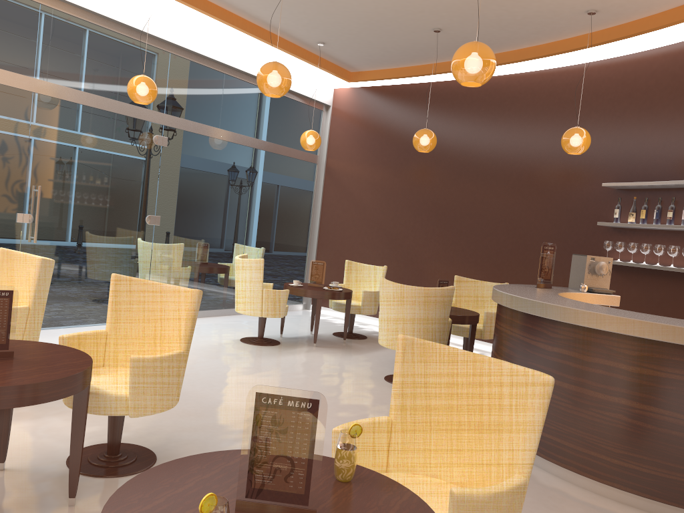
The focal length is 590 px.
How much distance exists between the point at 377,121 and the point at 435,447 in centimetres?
768

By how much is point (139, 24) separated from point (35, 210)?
97.5 inches

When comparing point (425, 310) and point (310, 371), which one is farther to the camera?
point (310, 371)

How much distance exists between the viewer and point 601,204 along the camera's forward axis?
276 inches

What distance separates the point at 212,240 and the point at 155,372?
5.36 meters

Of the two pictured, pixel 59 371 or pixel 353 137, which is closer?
pixel 59 371

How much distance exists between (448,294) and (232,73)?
470cm

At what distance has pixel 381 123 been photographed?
9.48 meters

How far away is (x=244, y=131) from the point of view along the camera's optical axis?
8574 millimetres

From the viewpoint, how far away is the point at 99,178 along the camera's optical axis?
6798 millimetres

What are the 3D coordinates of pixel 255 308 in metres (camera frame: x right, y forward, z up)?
(-0.98, 6.72, -0.60)

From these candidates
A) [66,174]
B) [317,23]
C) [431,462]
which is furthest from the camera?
[317,23]

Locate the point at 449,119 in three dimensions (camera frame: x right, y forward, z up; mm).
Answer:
(1591, 8737, 2025)

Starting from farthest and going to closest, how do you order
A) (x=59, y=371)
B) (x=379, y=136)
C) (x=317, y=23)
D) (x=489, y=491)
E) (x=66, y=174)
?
1. (x=379, y=136)
2. (x=317, y=23)
3. (x=66, y=174)
4. (x=59, y=371)
5. (x=489, y=491)

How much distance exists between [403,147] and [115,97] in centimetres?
430

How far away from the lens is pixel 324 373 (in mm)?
5889

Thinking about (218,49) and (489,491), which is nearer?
(489,491)

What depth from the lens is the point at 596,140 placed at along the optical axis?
7124 mm

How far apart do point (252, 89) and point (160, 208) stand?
7.66 ft

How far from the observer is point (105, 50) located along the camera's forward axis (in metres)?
6.68

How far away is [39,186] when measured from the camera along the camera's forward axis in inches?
244

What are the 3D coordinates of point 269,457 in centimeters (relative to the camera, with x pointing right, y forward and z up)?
(-19, 152, -52)

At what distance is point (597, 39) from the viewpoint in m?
6.76
